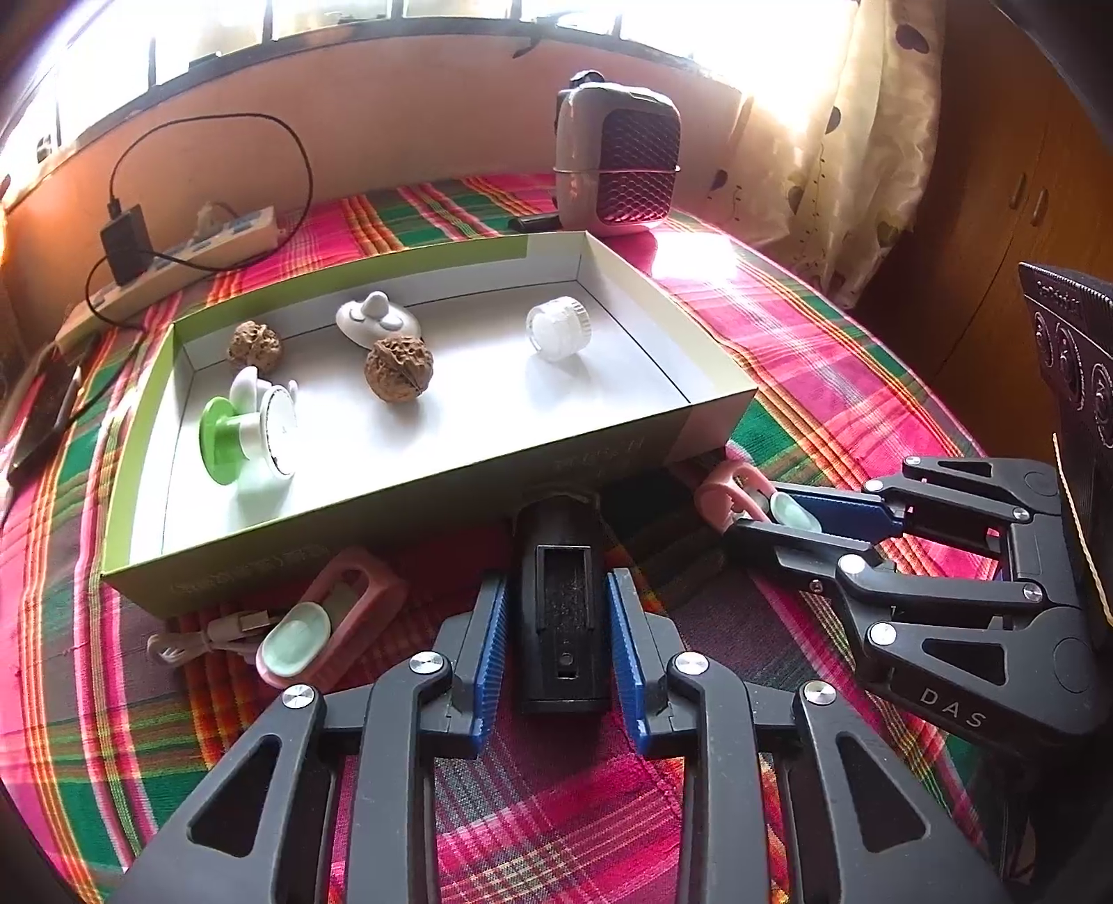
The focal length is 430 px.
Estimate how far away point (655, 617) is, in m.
0.096
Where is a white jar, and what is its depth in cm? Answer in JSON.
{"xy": [557, 329], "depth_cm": 18.2}
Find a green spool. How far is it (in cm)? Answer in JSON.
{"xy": [241, 435], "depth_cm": 12.1}
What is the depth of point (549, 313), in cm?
18.0
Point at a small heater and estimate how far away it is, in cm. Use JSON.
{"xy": [616, 157], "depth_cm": 24.7}
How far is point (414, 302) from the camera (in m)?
0.211
